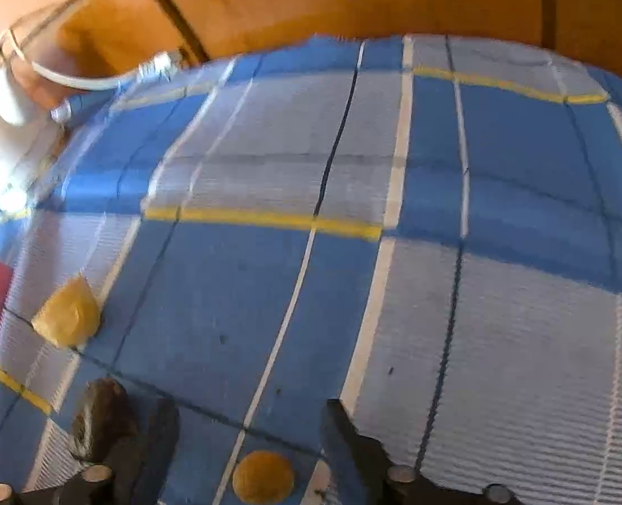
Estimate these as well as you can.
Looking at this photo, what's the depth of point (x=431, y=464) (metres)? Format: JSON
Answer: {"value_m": 0.113}
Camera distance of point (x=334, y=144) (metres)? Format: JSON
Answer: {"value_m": 0.213}
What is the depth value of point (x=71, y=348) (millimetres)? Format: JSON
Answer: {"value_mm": 185}
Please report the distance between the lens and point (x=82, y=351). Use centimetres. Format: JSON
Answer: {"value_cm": 18.2}
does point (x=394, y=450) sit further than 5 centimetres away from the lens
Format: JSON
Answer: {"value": true}
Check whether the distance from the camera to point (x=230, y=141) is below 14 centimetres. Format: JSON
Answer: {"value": false}
